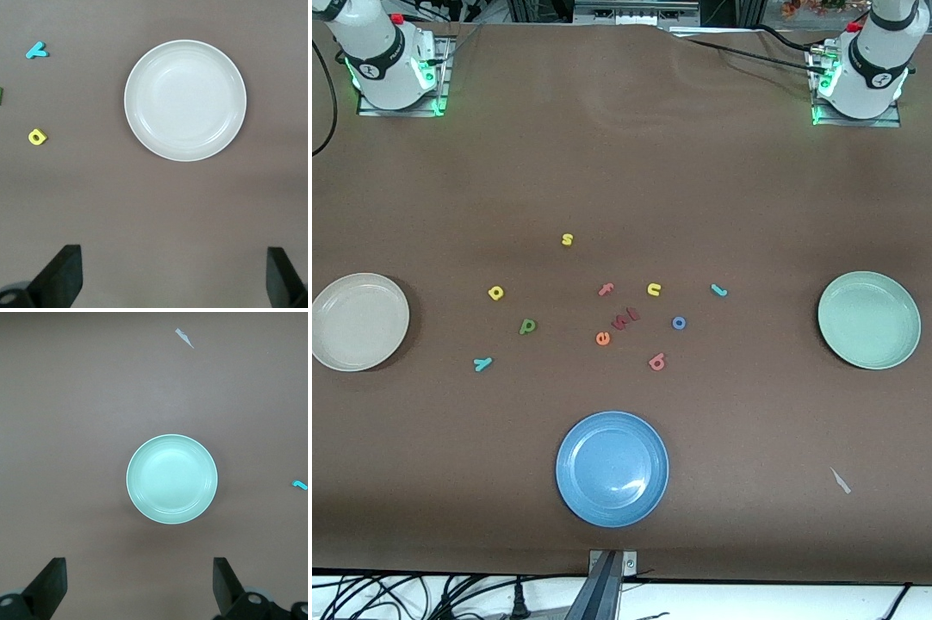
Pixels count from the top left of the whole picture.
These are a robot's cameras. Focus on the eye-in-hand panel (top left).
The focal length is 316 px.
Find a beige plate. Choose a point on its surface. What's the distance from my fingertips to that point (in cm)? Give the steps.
Where the fingertips would meet: at (177, 253), depth ≈ 16.4 cm
Beige plate: at (185, 100), depth ≈ 52.9 cm
Forward = object depth - fingertip depth = 52.9 - 16.4 = 36.5 cm
Right of the fingertips ≈ -1.0 cm
Down from the fingertips ≈ -12.5 cm
Straight-line distance = √(forward² + right² + down²) = √(36.5² + (-1.0)² + (-12.5)²) = 38.6 cm
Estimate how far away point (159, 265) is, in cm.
61.1
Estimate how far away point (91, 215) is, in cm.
58.4
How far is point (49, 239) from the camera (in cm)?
59.4
